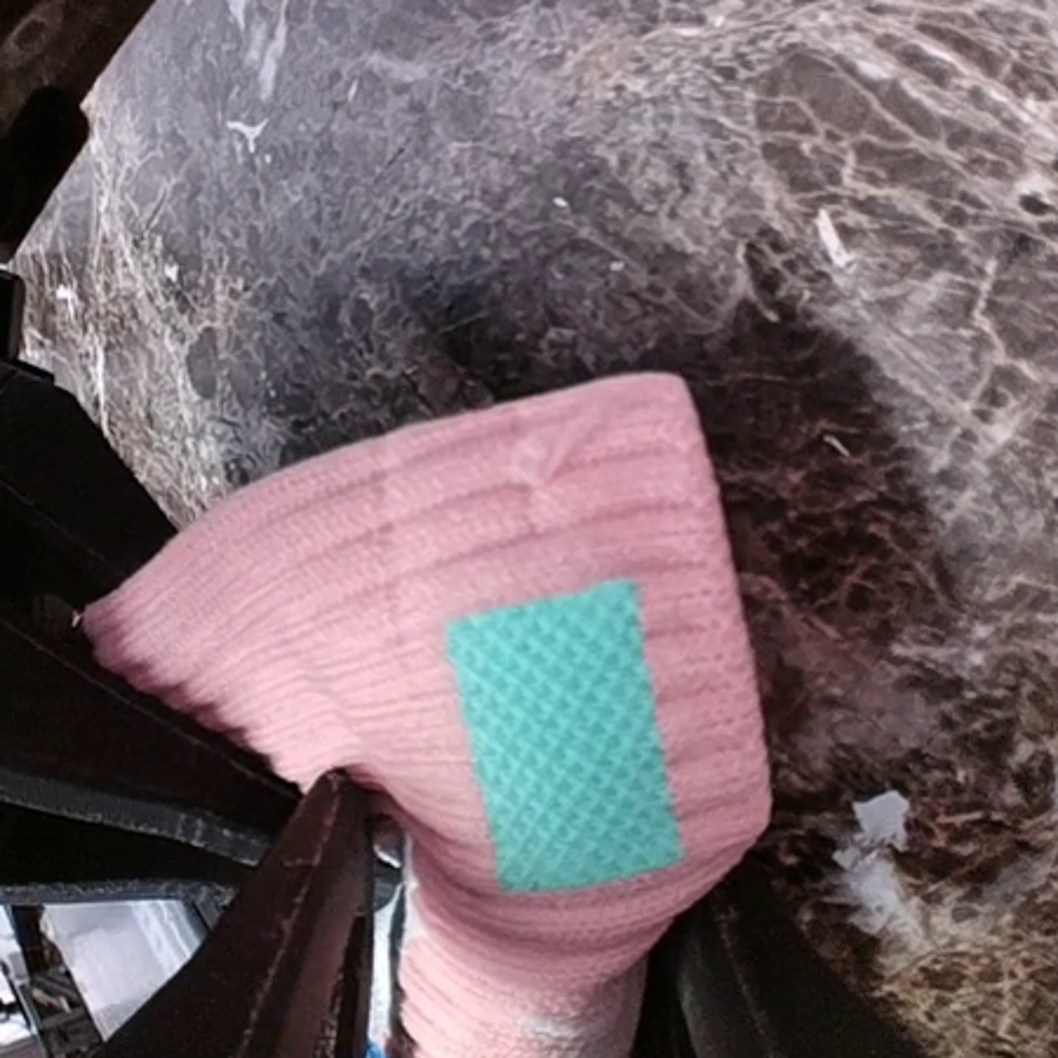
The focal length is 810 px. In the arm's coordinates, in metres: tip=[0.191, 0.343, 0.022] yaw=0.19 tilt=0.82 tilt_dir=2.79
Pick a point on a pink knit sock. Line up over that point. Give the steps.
Pink knit sock: pixel (480, 612)
Where the gripper would land: (512, 794)
Error right in the image ≈ 0.008 m (measured parallel to the ground, though from here the point appears left of the landing spot)
Error up in the image ≈ 0.027 m
Image right, in the arm's axes = (cos(yaw), sin(yaw)) = (cos(0.19), sin(0.19)) = (0.982, 0.189)
Image up, in the arm's axes = (-sin(yaw), cos(yaw)) = (-0.189, 0.982)
Move = error right · image right + error up · image up = 0.008 · (0.982, 0.189) + 0.027 · (-0.189, 0.982) = (0.003, 0.028) m
New position = tip + move = (0.191, 0.343) + (0.003, 0.028) = (0.194, 0.371) m
Distance to move = √(0.003² + 0.028²) = 0.028 m
Already lined up (within 0.02 m)? 0.028 ≥ 0.02, so no
